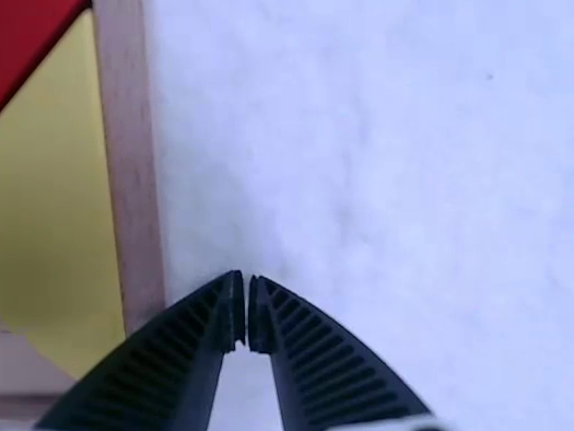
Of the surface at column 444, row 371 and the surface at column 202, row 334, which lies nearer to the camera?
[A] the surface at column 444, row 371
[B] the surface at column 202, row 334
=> [B] the surface at column 202, row 334
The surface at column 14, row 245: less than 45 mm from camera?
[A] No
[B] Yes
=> [A] No
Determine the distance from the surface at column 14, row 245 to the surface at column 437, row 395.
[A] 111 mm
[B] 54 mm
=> [A] 111 mm
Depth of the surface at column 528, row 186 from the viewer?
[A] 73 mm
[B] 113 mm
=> [B] 113 mm
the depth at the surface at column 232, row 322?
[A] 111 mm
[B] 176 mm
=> [A] 111 mm
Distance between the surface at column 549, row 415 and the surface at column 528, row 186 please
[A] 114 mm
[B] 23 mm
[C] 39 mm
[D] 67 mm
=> [D] 67 mm
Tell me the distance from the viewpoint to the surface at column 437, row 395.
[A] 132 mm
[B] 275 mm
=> [A] 132 mm
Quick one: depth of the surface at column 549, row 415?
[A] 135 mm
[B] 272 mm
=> [A] 135 mm
